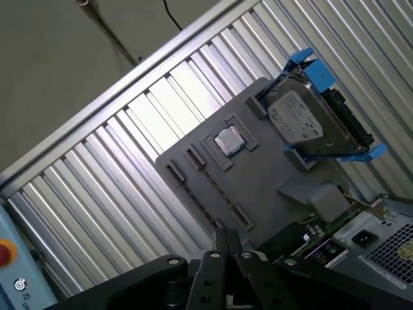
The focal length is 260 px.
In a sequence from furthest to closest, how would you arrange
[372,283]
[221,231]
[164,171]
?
[164,171], [372,283], [221,231]

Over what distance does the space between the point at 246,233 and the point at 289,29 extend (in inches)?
12.22

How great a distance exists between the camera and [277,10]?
0.380m

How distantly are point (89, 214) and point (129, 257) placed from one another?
8.7cm

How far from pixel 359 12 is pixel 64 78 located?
80.1cm

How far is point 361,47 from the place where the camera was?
1.249ft

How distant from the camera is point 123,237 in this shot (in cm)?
37.9

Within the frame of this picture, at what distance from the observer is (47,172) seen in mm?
376

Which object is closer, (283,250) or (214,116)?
(283,250)

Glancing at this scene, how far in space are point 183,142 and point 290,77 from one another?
0.179m

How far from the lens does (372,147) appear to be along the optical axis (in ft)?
0.739

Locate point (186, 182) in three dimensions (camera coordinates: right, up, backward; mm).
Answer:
(-29, -36, -371)

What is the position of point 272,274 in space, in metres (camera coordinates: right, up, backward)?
(0.024, -0.044, -0.095)

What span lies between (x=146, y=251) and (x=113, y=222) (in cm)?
6.6

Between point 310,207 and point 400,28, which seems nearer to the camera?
point 310,207

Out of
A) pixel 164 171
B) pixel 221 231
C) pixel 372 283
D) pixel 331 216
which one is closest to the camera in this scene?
pixel 221 231

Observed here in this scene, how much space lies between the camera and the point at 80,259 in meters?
0.378

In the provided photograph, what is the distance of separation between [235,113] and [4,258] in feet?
1.191

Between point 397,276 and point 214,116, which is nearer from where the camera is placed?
point 397,276

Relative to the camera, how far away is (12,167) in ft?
1.228

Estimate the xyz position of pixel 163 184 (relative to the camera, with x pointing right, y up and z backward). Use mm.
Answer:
(-64, -40, -379)

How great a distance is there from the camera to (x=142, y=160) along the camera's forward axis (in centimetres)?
37.8

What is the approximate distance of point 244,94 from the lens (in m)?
0.372
